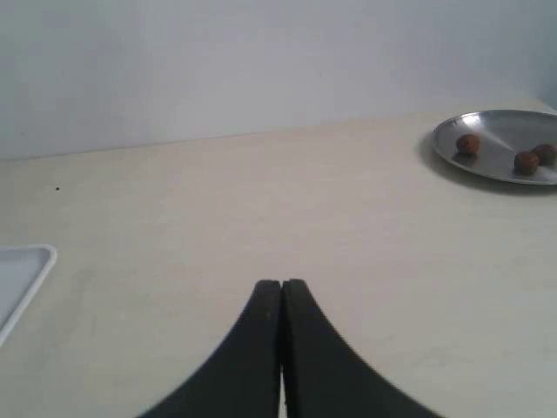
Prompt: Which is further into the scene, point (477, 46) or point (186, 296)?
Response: point (477, 46)

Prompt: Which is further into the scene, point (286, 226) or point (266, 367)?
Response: point (286, 226)

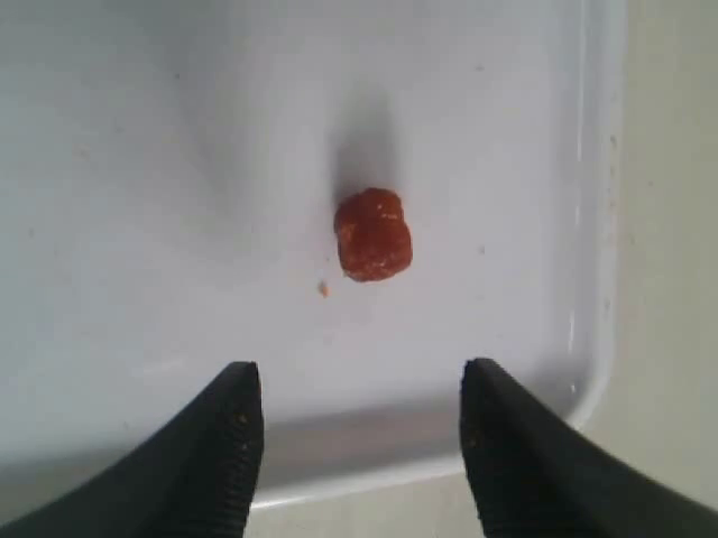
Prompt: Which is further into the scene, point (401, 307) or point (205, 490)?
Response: point (401, 307)

